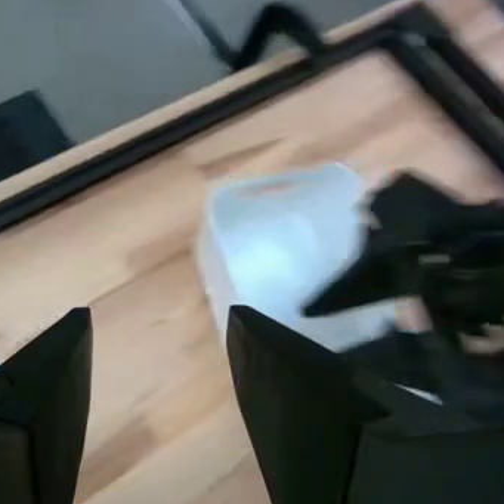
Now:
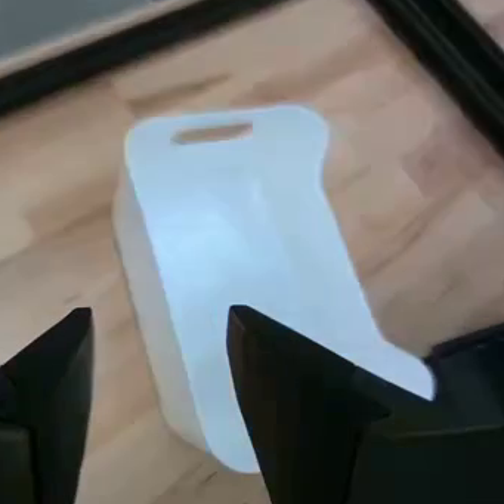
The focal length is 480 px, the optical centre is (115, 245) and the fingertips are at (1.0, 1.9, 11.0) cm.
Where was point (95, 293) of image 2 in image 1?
[178, 315]
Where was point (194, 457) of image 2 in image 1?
[248, 449]
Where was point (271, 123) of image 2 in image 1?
[314, 178]
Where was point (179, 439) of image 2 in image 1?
[241, 433]
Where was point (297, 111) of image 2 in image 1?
[336, 167]
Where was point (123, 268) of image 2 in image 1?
[200, 296]
